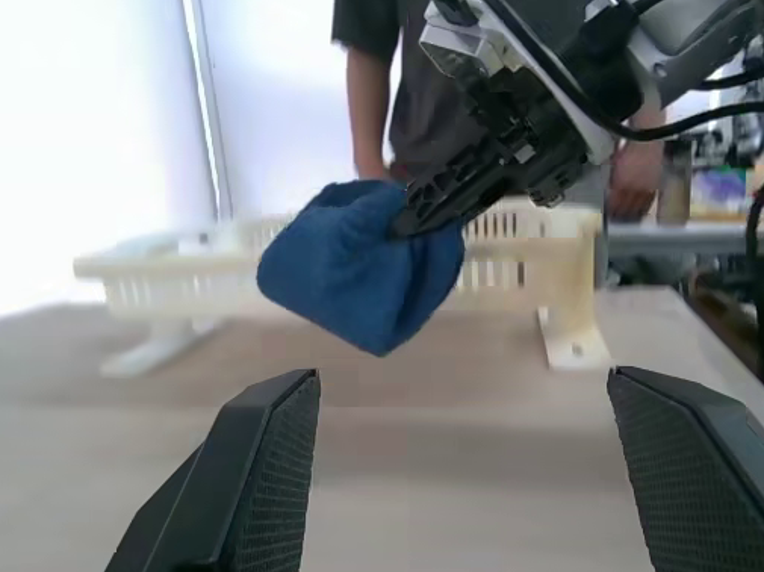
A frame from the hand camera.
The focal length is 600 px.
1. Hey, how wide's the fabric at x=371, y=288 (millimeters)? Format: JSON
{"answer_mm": 85}
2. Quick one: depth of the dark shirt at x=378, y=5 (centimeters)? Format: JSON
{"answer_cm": 89.1}
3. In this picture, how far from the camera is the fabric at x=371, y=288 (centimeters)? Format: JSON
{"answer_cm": 30.7}
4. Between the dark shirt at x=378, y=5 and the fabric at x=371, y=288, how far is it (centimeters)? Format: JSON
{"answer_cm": 75.3}
